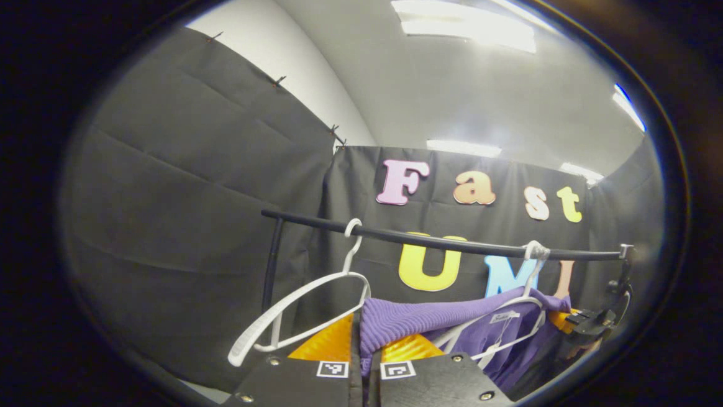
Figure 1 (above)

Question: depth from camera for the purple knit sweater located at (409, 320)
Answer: 105 mm

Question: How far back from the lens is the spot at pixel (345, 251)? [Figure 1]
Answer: 942 mm

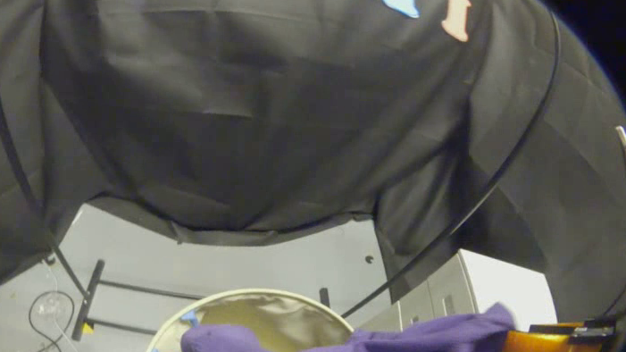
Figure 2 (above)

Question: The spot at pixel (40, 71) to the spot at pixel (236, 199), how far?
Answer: 870 mm

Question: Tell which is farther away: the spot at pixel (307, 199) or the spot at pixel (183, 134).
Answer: The spot at pixel (307, 199)

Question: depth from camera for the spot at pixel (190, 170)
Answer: 902 mm

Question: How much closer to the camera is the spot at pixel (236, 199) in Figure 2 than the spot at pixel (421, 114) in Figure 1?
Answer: 1109 mm

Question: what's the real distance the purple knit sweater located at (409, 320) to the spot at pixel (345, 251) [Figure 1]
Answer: 864 mm

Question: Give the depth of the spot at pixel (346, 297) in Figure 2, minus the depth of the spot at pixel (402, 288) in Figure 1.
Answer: 216 mm

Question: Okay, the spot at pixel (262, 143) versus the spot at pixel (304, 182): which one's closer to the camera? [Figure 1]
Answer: The spot at pixel (262, 143)

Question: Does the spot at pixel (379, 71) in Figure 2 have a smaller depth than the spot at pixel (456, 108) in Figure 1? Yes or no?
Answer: Yes

